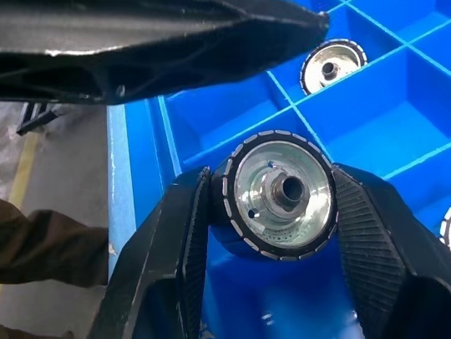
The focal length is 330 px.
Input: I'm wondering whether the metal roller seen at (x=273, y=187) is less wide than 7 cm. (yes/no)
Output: Yes.
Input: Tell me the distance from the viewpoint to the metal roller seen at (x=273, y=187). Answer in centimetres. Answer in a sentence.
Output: I'd estimate 9.2 cm.
